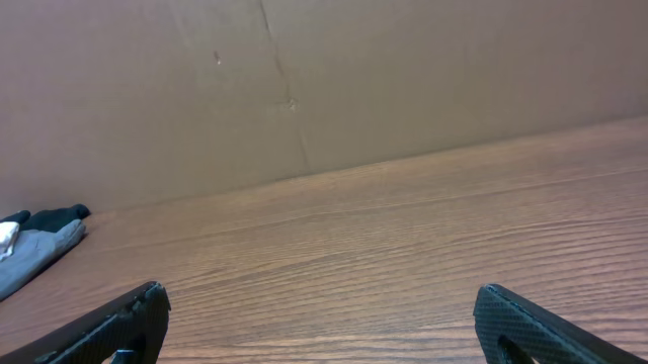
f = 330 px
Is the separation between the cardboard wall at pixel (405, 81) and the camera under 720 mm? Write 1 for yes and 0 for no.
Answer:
1
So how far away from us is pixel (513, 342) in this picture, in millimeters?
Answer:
About 78 mm.
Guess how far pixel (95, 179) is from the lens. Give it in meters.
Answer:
Its depth is about 0.697 m.
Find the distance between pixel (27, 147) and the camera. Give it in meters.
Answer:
Approximately 0.671 m.
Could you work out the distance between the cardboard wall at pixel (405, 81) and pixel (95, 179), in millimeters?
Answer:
It comes to 663 mm.
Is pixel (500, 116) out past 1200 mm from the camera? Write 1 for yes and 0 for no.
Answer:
0
